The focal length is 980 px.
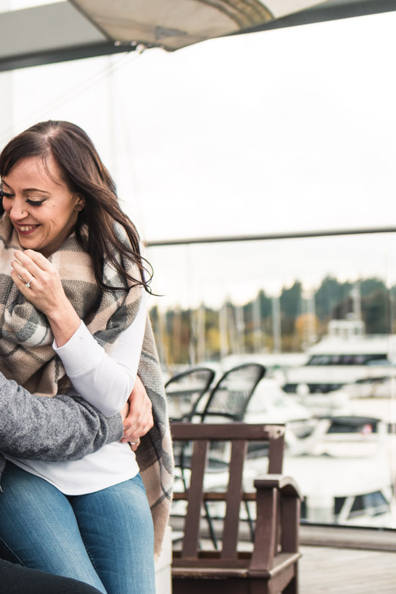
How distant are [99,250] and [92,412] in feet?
1.27

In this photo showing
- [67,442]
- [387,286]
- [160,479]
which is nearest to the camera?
[67,442]

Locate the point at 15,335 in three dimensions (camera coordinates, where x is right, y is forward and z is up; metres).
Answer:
(-0.38, 1.99, -0.08)

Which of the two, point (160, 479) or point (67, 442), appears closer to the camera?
point (67, 442)

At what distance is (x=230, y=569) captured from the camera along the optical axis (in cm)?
354

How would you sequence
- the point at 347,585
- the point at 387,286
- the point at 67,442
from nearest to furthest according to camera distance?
the point at 67,442 < the point at 347,585 < the point at 387,286

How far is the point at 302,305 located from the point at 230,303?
0.47 metres

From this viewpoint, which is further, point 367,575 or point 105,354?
point 367,575

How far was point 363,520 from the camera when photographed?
5755 millimetres

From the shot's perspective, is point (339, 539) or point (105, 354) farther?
point (339, 539)

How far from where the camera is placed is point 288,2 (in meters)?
4.00

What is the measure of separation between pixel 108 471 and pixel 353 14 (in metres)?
3.73

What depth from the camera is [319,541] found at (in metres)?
5.69

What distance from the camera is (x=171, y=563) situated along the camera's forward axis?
3.54 metres

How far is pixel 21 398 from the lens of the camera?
1.82 metres

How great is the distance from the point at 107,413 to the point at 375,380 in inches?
147

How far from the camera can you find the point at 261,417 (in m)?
5.84

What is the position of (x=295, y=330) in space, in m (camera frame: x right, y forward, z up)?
(0.57, 5.77, -0.20)

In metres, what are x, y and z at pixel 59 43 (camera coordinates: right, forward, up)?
(-0.82, 5.78, 1.48)

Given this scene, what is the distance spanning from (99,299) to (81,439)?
1.13 ft

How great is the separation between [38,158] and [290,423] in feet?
13.0

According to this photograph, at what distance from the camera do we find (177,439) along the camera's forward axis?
392 centimetres

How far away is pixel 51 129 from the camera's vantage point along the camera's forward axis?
2.14 meters
